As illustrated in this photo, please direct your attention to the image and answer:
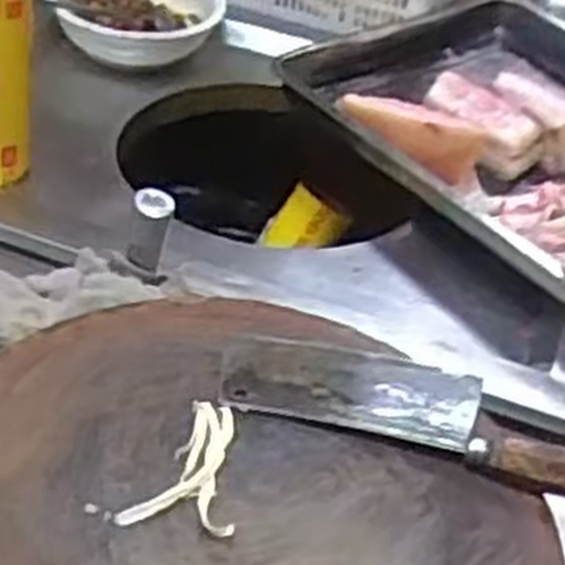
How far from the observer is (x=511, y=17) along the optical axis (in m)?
1.40

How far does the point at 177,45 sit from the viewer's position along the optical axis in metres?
1.30

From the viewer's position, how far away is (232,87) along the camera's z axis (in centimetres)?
133.1

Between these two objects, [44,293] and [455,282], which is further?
[455,282]

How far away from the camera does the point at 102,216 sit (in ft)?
3.41

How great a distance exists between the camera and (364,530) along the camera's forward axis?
0.66 m

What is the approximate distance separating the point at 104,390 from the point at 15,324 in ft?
0.50

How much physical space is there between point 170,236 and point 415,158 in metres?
0.28

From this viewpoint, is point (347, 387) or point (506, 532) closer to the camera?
point (506, 532)

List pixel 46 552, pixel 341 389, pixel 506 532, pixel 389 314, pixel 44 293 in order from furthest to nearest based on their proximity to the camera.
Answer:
pixel 389 314, pixel 44 293, pixel 341 389, pixel 506 532, pixel 46 552

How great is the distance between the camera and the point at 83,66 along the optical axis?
1290 mm

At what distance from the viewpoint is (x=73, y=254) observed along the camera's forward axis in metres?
0.96

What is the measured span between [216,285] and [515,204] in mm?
343

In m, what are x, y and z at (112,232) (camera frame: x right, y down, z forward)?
(-0.169, -0.050, 1.043)

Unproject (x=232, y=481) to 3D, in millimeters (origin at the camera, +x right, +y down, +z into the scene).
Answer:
(-32, 128, 671)

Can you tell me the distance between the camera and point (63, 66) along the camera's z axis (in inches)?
50.68

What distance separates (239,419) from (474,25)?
835 mm

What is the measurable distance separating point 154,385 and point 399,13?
0.78 m

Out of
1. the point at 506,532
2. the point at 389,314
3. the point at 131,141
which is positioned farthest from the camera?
the point at 131,141

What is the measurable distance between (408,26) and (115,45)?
367 millimetres

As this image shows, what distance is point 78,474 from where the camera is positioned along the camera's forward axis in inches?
25.68

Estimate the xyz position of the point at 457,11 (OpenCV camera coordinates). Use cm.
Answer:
(22.6, -35.0, 141.5)

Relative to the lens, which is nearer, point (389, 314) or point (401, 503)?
point (401, 503)
